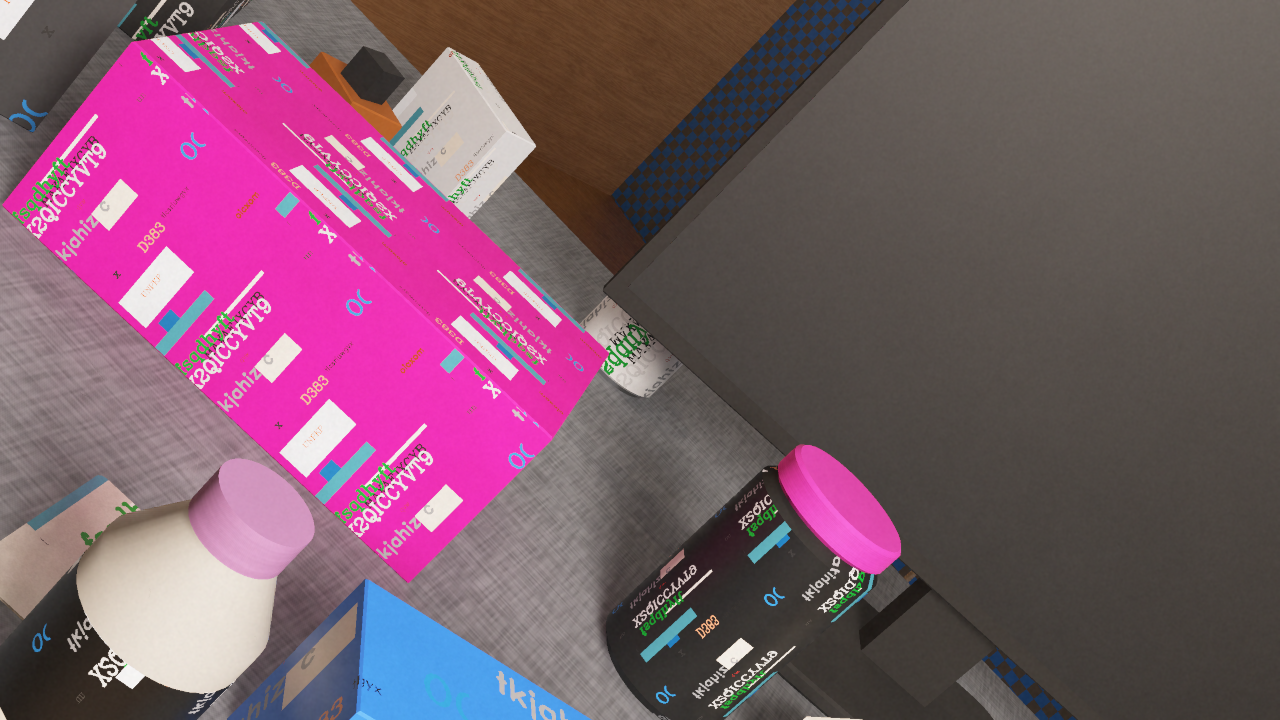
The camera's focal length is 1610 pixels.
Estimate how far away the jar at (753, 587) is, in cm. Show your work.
True size ≈ 14.3 cm
Edge pixels: (636, 697), (863, 486)
Size in the image = √((863 - 636)² + (697 - 486)²) = 310 px
Depth = focal length × true size / size in the image = 1610 × 14.3 / 310 = 74.3 cm
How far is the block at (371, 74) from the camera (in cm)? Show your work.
True size ≈ 3.0 cm
Edge pixels: (353, 59), (391, 92)
Size in the image = √((391 - 353)² + (92 - 59)²) = 50 px
Depth = focal length × true size / size in the image = 1610 × 3.0 / 50 = 96.6 cm
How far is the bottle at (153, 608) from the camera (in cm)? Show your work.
True size ≈ 5.1 cm
Edge pixels: (88, 549), (233, 682)
Size in the image = √((233 - 88)² + (682 - 549)²) = 197 px
Depth = focal length × true size / size in the image = 1610 × 5.1 / 197 = 41.7 cm
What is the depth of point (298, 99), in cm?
70.9
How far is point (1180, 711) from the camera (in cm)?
95.7
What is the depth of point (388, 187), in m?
0.711
